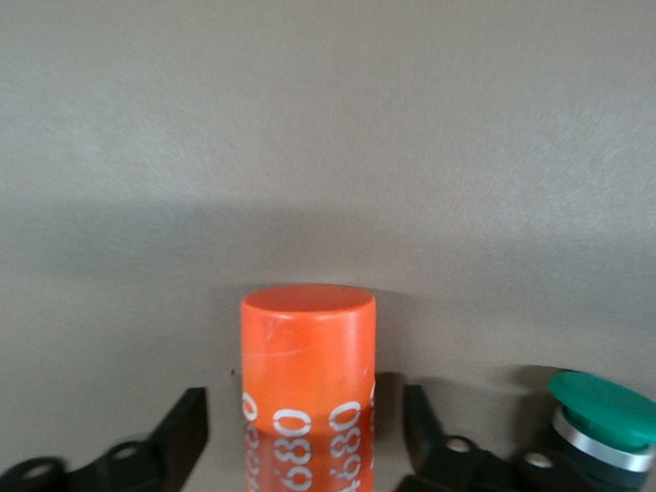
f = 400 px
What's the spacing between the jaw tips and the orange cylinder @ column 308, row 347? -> It measures 2.2 inches.
